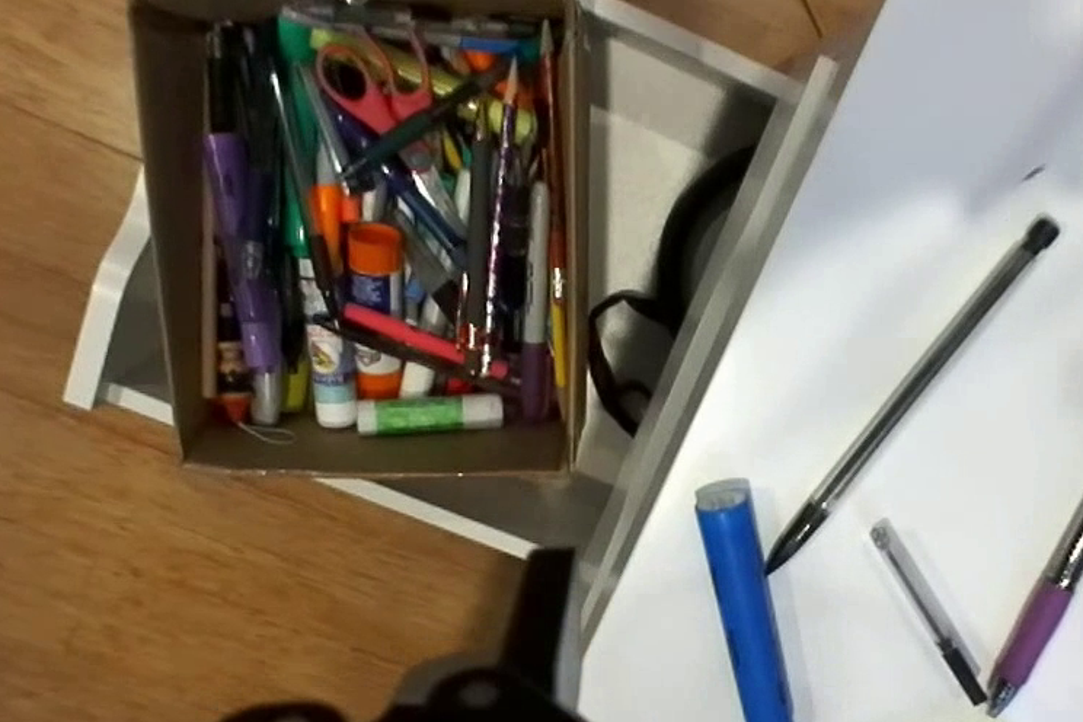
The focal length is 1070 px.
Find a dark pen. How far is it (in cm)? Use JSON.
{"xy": [1040, 237], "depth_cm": 32.4}
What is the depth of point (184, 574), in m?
1.183
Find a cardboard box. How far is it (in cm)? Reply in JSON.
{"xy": [178, 5], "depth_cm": 49.5}
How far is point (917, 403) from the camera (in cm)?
34.6
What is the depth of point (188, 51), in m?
0.516
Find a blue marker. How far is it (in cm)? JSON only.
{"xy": [722, 500], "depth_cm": 34.8}
